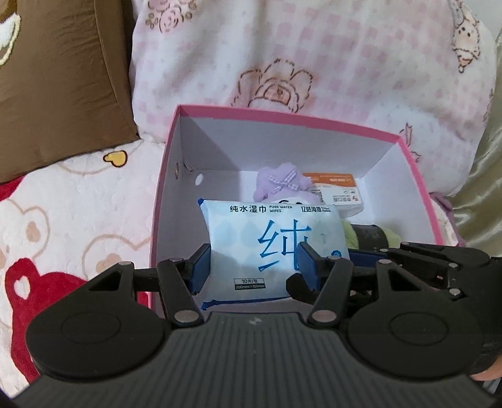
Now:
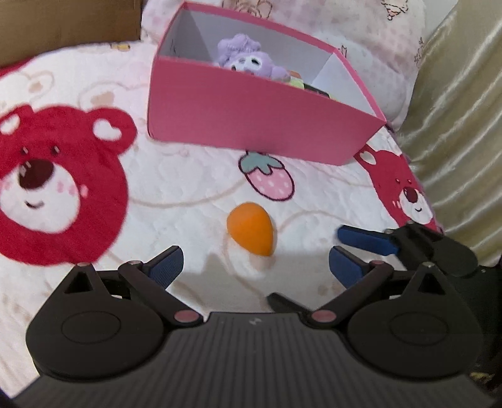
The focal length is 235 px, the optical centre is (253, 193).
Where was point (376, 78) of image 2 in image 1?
[441, 159]
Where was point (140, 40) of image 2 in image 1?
[139, 139]
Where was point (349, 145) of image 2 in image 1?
hidden
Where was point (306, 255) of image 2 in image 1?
out of view
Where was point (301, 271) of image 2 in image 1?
out of view
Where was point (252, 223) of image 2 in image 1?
out of view
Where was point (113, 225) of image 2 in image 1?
out of view
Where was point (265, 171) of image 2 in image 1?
hidden
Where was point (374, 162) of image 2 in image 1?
hidden
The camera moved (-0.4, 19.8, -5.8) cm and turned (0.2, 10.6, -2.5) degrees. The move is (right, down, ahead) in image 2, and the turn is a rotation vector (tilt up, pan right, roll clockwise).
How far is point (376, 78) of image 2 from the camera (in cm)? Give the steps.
Same point in image 1: (441, 159)
Lens distortion: too large to triangulate
Estimated depth ≈ 40.3 cm
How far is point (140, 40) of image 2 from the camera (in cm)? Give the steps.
Same point in image 1: (139, 139)
Lens distortion: too large to triangulate
Estimated depth ≈ 32.9 cm
